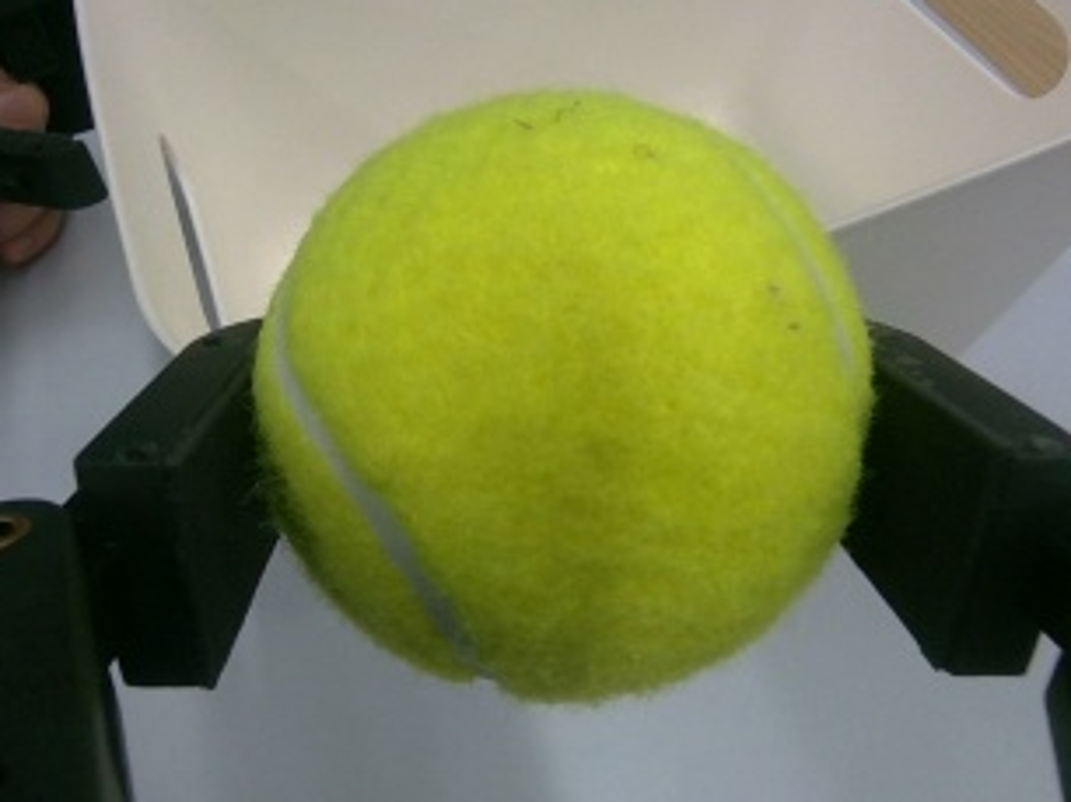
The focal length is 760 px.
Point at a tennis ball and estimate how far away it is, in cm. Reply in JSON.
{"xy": [561, 379], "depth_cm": 6.8}
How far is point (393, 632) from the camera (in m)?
0.080
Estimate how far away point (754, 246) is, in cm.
7.3
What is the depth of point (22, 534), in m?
0.068
